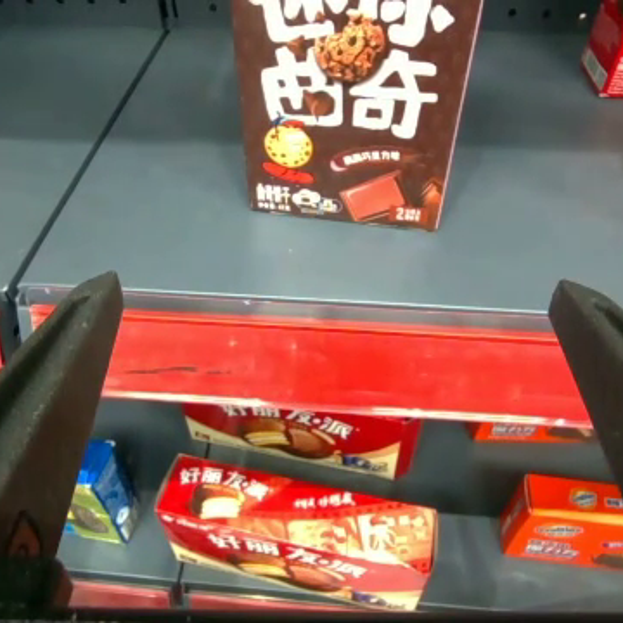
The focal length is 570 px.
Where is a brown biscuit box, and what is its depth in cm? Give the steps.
Pixel: (350, 63)
Edges: (243, 115), (459, 115)
Apparent size = 459 - 243 = 216 px
Real size ≈ 9.1 cm
Depth = focal length × real size / apparent size = 570 × 9.1 / 216 = 24.0 cm
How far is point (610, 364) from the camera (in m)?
0.10
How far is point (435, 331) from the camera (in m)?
0.22
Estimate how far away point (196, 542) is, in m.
0.50
